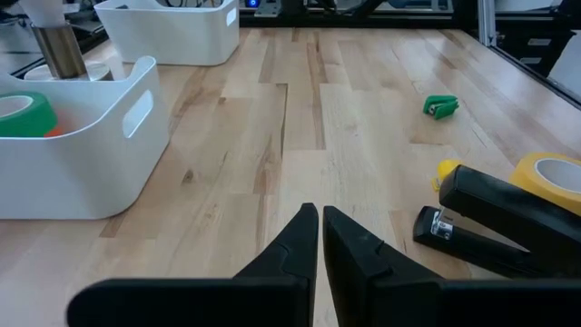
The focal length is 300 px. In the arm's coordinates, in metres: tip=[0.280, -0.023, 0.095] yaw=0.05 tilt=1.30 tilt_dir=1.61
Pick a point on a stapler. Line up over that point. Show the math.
Stapler: at (508, 226)
Going straight down, the gripper lands: below the picture
Error right in the picture ≈ 0.122 m
Error up in the picture ≈ 0.046 m
Picture right, in the arm's axes = (cos(yaw), sin(yaw)) = (cos(0.05), sin(0.05)) = (0.999, 0.050)
Picture up, in the arm's axes = (-sin(yaw), cos(yaw)) = (-0.050, 0.999)
Move = error right × picture right + error up × picture up = 0.122 × (0.999, 0.050) + 0.046 × (-0.050, 0.999) = (0.120, 0.052) m
Target = tip + move = (0.280, -0.023) + (0.120, 0.052) = (0.400, 0.029) m
Distance to move = √(0.120² + 0.052²) = 0.131 m
Lined up to begin with (within 0.02 m)? 0.131 ≥ 0.02, so no
